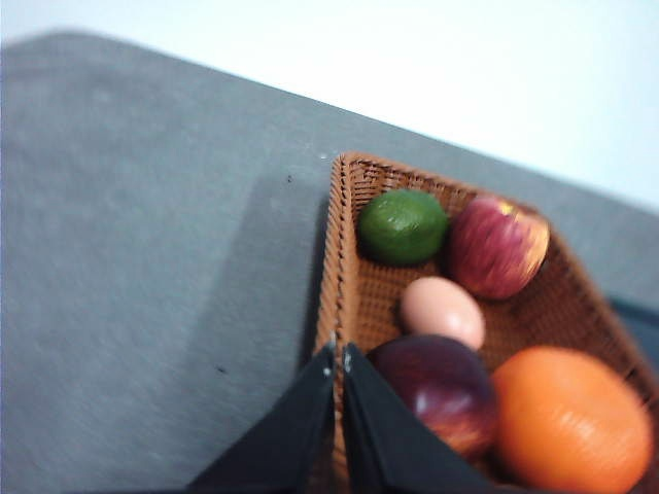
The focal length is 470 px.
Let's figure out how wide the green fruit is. Probably around 6.9 centimeters.
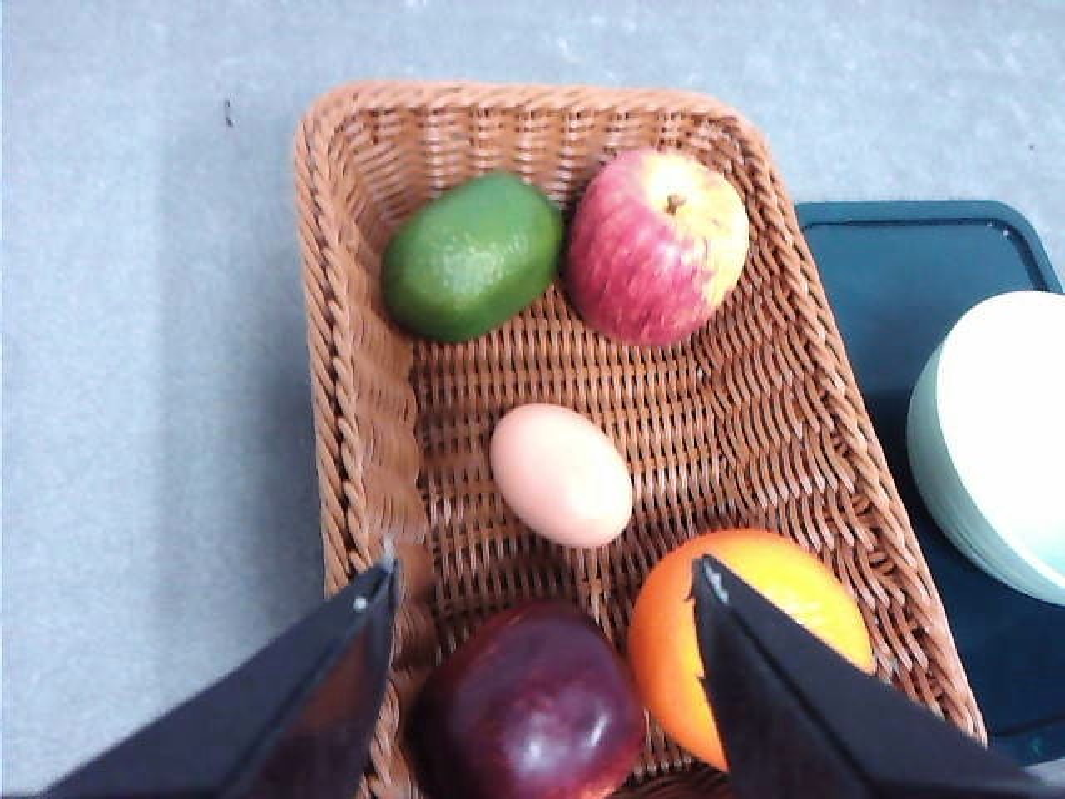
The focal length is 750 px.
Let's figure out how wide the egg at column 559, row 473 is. Probably around 5.9 centimeters.
